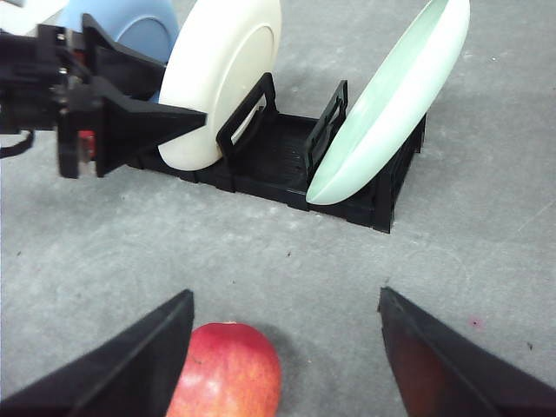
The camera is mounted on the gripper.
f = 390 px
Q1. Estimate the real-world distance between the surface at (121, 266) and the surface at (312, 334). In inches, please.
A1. They're about 8.0 inches apart.

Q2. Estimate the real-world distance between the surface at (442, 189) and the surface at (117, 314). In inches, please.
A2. They're about 12.5 inches apart.

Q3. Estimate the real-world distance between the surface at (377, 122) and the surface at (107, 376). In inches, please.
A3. They're about 8.2 inches apart.

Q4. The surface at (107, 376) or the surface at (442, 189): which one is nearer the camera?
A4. It looks like the surface at (107, 376) is nearer.

